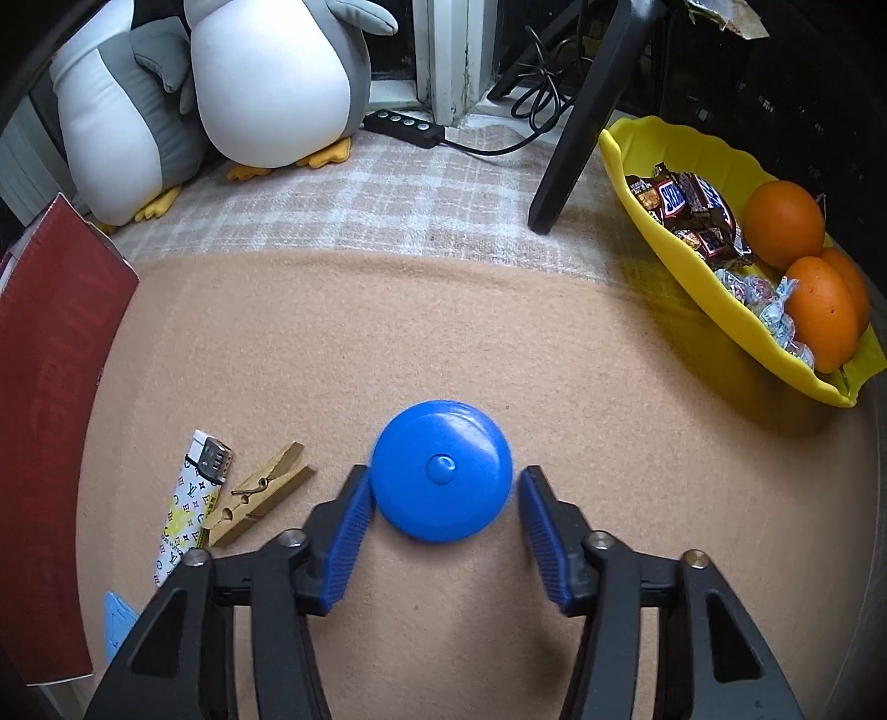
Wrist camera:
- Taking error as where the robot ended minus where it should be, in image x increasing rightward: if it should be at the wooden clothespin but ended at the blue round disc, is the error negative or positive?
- positive
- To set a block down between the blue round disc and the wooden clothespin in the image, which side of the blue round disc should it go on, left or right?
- left
